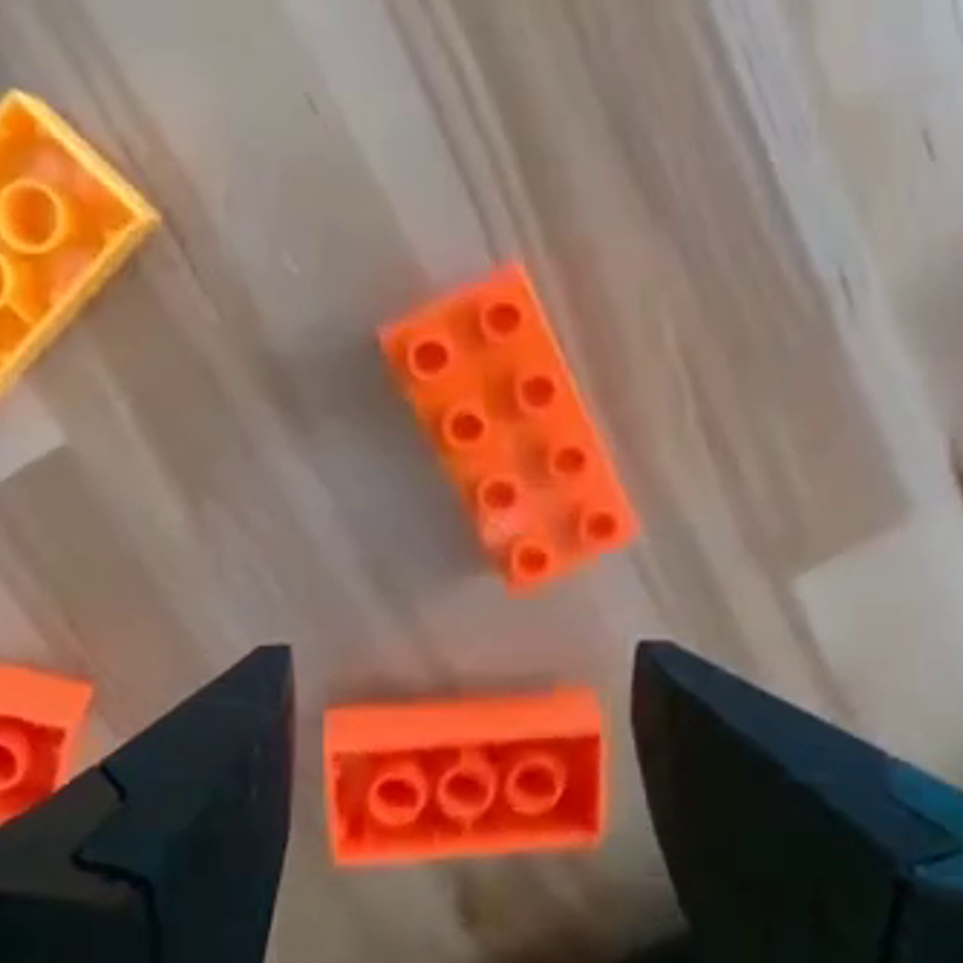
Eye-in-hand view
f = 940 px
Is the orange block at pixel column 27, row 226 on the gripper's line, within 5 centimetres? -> No.
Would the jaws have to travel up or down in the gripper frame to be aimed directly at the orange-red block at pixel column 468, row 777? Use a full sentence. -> In the tool frame, pointing straight at the orange-red block at pixel column 468, row 777 requires the gripper to move down.
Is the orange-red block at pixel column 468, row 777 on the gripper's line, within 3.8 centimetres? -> No.
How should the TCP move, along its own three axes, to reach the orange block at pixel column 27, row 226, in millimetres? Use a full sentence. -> Measured from the fingertips in the tool frame, the orange block at pixel column 27, row 226 lies 79 millimetres to the left, 46 millimetres up and 92 millimetres forward.
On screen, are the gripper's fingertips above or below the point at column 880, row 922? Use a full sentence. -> In the photo, the gripper's fingertips are above the point at column 880, row 922.
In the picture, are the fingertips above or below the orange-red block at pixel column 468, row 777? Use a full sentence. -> In the picture, the fingertips are above the orange-red block at pixel column 468, row 777.
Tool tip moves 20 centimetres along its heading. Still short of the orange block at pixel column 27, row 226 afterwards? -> No.
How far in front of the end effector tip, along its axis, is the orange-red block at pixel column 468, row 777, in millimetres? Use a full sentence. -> The forward distance from the fingertips along the approach axis to the orange-red block at pixel column 468, row 777 is 91 millimetres.
